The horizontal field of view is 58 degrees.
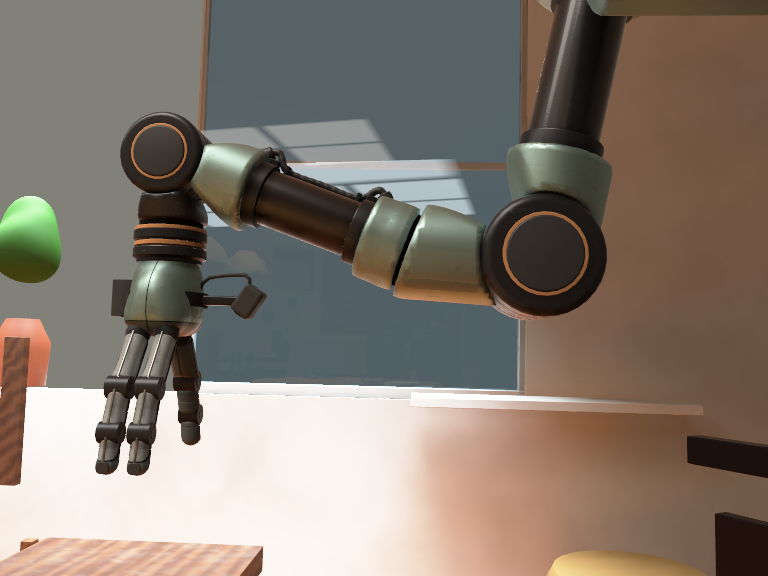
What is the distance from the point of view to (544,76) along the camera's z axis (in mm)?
567

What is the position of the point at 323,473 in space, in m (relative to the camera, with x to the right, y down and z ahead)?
(-0.215, 0.660, 2.450)

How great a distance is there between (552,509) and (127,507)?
1511mm

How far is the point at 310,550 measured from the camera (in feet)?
7.97

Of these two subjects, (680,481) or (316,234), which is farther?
(680,481)

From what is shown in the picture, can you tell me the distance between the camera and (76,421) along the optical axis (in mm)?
2515

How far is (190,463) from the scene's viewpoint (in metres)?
2.48

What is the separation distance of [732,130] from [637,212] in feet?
1.49

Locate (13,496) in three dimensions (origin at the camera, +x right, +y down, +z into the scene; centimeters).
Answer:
(-134.7, 75.8, 250.4)

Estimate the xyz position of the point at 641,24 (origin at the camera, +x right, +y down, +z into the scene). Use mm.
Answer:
(944, -966, 2525)

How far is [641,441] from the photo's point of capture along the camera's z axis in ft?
7.87

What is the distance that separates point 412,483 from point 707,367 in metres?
1.11

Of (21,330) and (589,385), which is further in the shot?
(589,385)

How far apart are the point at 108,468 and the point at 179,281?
5.97 inches

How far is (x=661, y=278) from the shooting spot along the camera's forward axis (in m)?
2.44

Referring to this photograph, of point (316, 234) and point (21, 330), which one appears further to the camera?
point (21, 330)

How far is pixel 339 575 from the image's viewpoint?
241.7cm

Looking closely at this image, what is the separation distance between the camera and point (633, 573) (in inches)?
78.52

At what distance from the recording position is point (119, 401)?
0.51 meters

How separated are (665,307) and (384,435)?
109.3 centimetres

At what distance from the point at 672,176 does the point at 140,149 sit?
2.30 meters

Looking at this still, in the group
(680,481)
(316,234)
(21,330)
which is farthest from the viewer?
(680,481)

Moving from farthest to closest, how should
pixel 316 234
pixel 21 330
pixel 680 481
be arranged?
pixel 680 481 → pixel 21 330 → pixel 316 234
